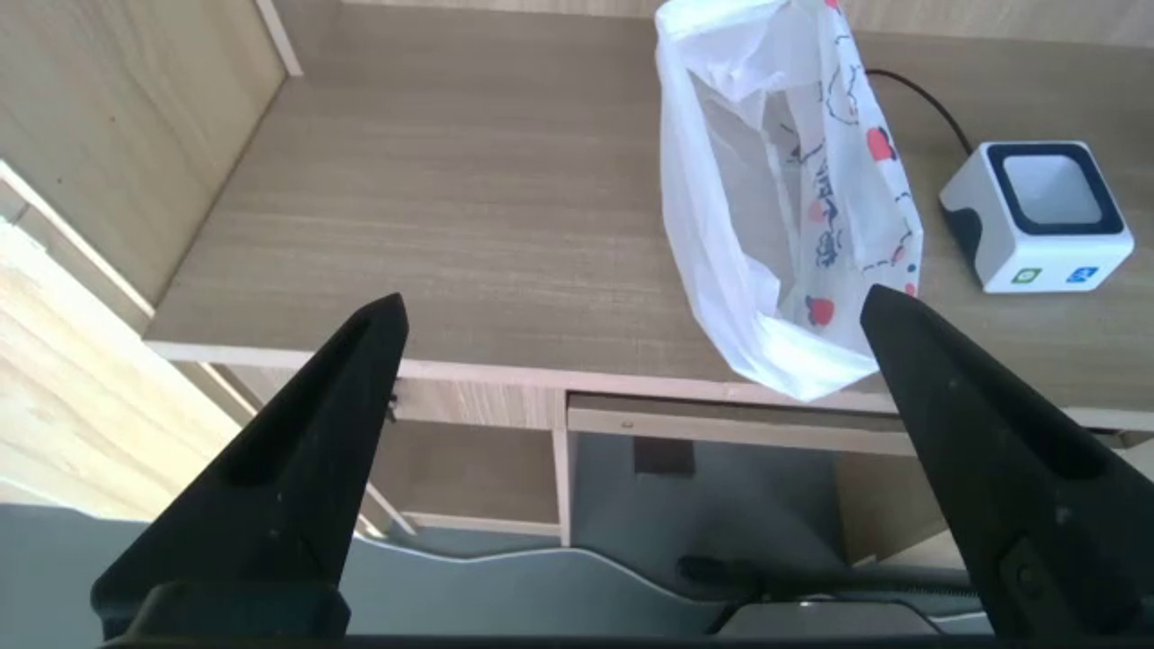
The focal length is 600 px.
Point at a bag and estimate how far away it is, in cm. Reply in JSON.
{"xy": [792, 199], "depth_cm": 52.6}
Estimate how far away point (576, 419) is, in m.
0.540
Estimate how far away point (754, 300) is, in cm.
37.4
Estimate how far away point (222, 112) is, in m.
0.517
